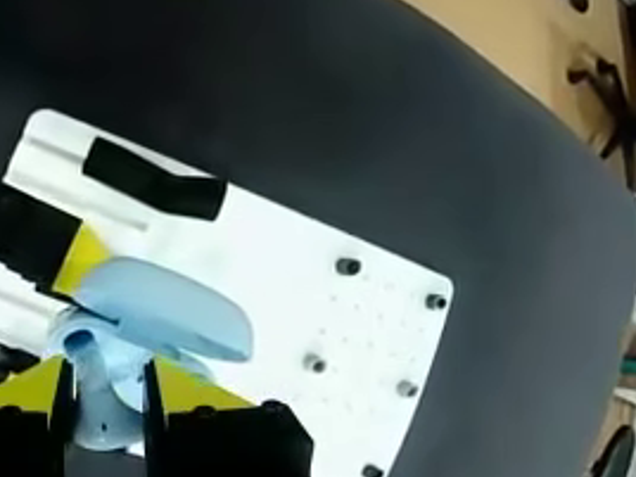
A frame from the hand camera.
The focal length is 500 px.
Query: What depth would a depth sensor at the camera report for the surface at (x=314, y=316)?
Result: Approx. 29.9 centimeters
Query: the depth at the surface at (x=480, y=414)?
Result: Approx. 38.5 centimeters
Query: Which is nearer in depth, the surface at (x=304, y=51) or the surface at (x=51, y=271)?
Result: The surface at (x=51, y=271)
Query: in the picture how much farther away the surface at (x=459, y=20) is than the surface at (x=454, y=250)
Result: Approx. 108.5 centimeters
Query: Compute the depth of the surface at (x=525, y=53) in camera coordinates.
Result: Approx. 161.8 centimeters
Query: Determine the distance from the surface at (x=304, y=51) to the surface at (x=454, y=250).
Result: Approx. 17.7 centimeters
